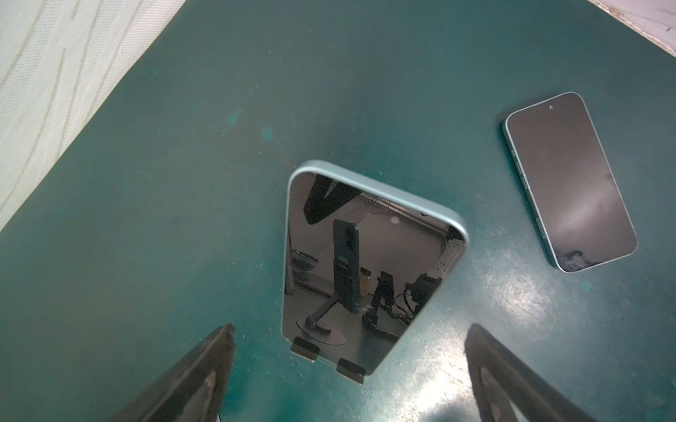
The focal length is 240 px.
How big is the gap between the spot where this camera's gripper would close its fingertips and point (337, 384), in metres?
0.18

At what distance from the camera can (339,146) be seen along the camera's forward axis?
0.25 meters

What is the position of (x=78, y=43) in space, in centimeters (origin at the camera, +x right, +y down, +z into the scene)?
(-28.6, -16.1, 25.2)

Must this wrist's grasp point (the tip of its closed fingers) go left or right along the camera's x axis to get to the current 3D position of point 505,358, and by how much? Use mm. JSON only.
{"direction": "right", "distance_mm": 49}

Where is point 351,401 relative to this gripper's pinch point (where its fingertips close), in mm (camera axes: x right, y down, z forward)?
(4, 128, 136)

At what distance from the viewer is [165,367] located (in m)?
0.25

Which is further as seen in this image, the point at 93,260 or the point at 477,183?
the point at 93,260

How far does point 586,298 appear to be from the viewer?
0.22 metres

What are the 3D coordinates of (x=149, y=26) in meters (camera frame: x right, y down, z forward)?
(-0.237, -0.200, 0.284)

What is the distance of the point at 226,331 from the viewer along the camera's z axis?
0.310 feet

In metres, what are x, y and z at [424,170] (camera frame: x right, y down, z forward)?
(0.079, -0.033, 0.240)

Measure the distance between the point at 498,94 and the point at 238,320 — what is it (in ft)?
1.12

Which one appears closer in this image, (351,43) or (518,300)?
(518,300)

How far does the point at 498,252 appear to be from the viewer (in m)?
0.23

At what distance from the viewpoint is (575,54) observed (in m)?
0.23

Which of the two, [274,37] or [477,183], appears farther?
[274,37]

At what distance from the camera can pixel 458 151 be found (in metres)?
0.24

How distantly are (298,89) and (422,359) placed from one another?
0.29 meters

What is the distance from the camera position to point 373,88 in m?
0.25

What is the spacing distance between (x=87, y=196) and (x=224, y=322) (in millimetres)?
216

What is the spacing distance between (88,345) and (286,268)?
0.974ft

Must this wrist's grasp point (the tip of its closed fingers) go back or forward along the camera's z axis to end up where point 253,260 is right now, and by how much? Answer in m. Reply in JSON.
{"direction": "forward", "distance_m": 0.156}

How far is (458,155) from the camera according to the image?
0.779 feet

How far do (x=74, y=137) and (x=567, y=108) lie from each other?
544 mm

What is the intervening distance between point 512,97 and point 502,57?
41 mm
